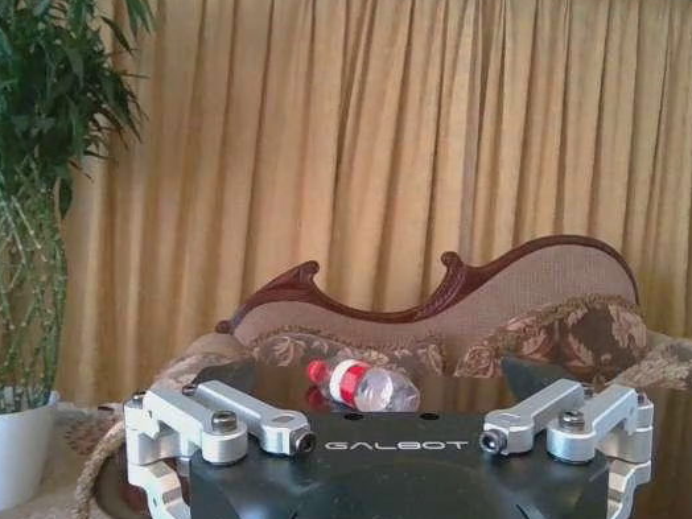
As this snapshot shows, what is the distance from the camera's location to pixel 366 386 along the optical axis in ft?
2.211

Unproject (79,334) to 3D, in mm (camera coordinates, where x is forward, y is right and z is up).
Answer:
(2460, -1250, -353)

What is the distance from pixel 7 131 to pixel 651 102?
114.07 inches

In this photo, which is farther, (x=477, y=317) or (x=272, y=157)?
(x=272, y=157)

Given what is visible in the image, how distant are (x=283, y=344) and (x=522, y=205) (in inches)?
60.47

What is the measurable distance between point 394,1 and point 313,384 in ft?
7.444

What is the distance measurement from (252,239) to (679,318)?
7.266 feet

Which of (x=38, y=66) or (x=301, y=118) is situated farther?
(x=301, y=118)

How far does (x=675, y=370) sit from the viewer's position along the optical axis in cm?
157.8

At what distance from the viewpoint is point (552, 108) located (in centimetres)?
263.0

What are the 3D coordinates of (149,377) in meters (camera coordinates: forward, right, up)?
(2.523, -0.943, -0.564)

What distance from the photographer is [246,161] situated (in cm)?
250.2

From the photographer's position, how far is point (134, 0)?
2.006 m

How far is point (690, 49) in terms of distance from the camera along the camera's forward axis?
265.9 centimetres

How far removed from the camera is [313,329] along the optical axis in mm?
1851

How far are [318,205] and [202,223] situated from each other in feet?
1.847

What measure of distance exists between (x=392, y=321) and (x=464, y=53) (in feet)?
4.623

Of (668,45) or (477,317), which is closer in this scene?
(477,317)

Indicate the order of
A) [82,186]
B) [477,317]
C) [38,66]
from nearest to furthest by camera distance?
[38,66], [477,317], [82,186]

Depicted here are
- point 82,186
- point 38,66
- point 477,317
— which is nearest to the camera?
point 38,66

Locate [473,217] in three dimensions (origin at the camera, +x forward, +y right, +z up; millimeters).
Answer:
(2620, 643, 215)

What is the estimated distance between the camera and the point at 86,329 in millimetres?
2453

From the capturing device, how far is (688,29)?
2.654m
